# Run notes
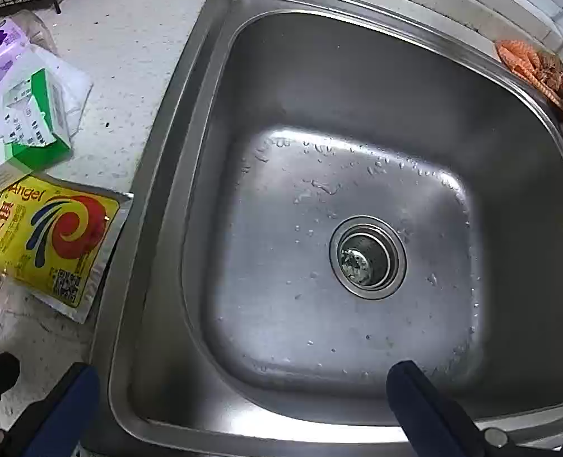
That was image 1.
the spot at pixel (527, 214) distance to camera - 36.1 centimetres
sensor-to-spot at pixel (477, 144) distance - 40.3 centimetres
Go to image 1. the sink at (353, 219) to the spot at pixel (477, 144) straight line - 20.6 centimetres
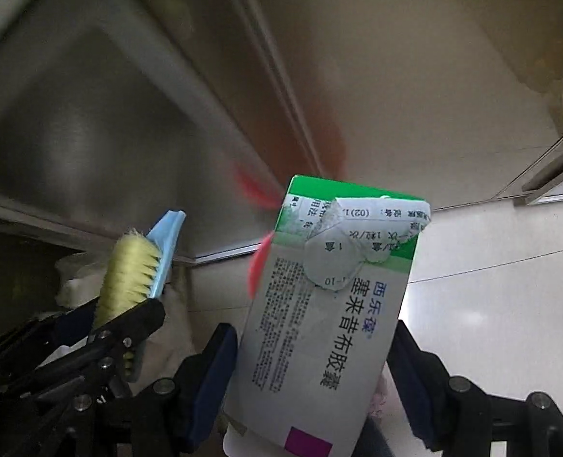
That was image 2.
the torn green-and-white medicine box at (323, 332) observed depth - 9.0 centimetres
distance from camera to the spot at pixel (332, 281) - 9.2 centimetres
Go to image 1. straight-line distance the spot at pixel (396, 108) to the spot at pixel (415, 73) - 5.9 centimetres
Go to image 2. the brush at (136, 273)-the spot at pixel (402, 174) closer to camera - the brush at (136, 273)
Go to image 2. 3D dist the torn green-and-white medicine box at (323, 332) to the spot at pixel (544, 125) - 37.1 centimetres
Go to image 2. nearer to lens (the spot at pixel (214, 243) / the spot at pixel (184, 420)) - the spot at pixel (184, 420)
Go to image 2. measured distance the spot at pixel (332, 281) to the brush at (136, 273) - 11.9 centimetres
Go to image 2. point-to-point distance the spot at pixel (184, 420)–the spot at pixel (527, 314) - 84.6 centimetres
